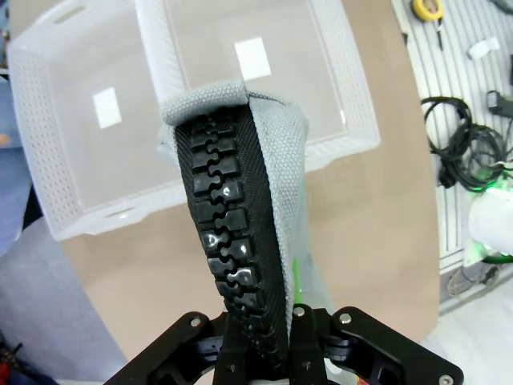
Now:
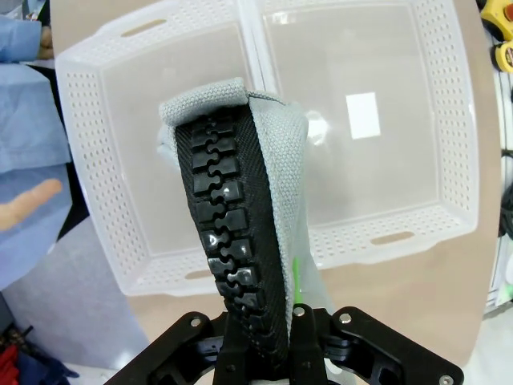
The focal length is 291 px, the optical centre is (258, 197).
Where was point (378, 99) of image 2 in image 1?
[266, 43]
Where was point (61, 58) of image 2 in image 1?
[12, 47]
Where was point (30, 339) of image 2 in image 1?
[21, 357]
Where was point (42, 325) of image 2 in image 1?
[31, 341]
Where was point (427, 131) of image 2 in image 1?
[321, 67]
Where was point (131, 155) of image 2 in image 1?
[66, 121]
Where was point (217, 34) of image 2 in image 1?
[128, 15]
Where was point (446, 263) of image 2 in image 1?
[374, 201]
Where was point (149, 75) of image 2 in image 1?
[78, 55]
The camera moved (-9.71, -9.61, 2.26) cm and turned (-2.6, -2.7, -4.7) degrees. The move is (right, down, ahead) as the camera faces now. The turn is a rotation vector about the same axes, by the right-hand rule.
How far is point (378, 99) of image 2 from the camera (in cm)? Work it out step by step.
Match in image 1: (266, 43)
Lens distortion: too large to triangulate
Depth ≈ 30.6 cm
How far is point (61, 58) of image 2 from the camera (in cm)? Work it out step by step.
Match in image 1: (12, 47)
Lens distortion: too large to triangulate
Depth ≈ 23.5 cm
